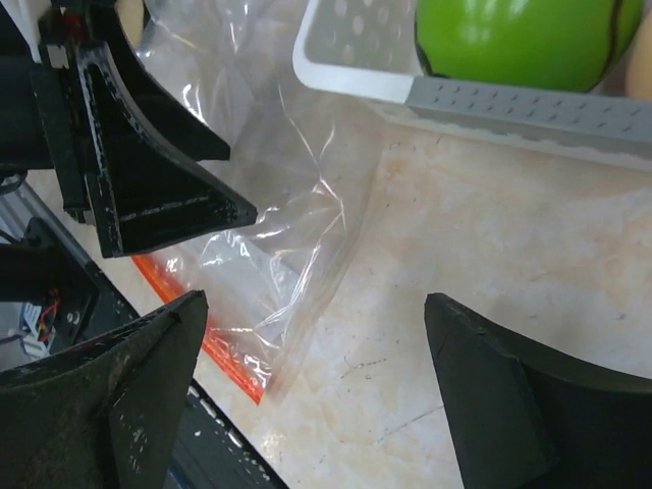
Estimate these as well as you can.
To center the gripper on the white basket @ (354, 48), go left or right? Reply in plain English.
To line up with the white basket @ (354, 48), the gripper must shift right.
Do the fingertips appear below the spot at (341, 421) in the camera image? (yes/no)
No.
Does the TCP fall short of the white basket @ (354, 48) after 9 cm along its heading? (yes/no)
yes
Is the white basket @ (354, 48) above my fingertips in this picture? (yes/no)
Yes.
